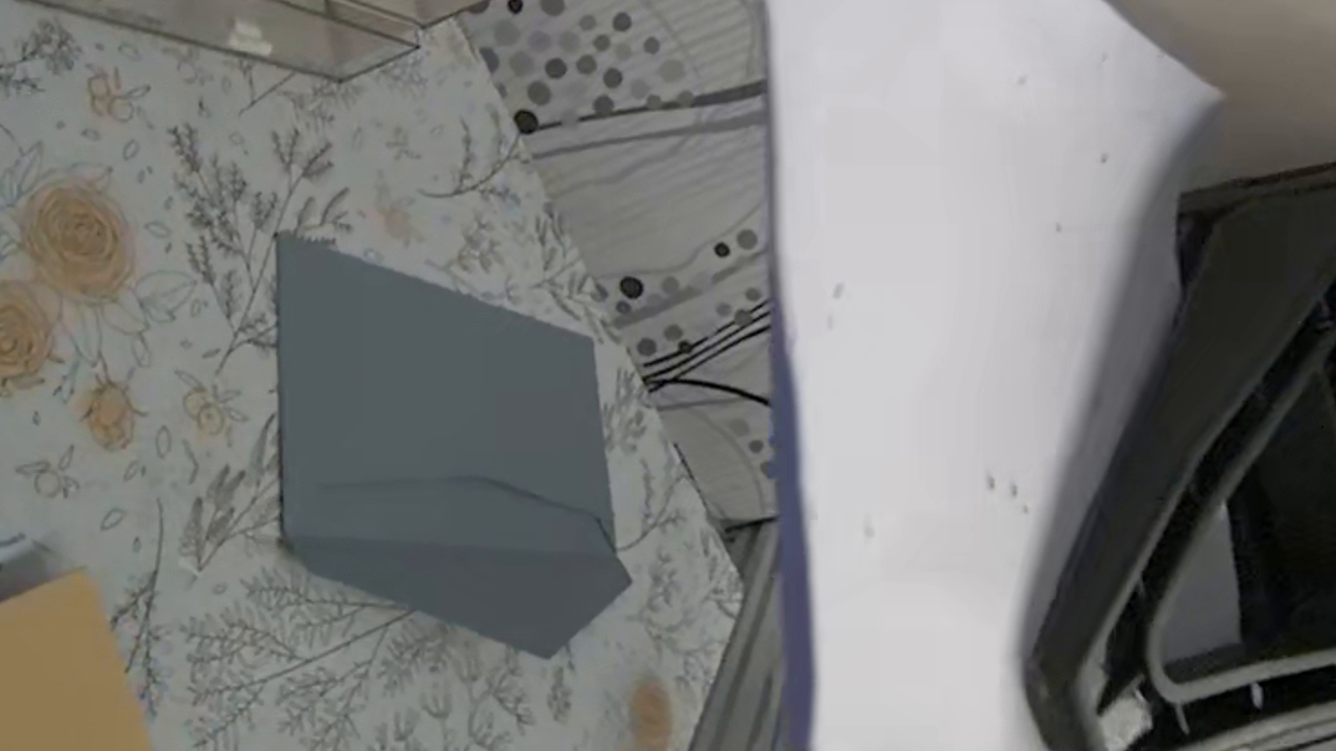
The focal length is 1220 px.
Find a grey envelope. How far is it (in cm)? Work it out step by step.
Location: (448, 468)
Edge pixels: (388, 598), (492, 305)
Apparent size = √((492 - 388)² + (598 - 305)²) = 311 px
Actual size ≈ 14.4 cm
Depth = focal length · actual size / apparent size = 1220 · 14.4 / 311 = 56.5 cm
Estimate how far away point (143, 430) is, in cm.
40.2
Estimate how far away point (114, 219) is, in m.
0.415
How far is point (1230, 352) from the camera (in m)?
0.155
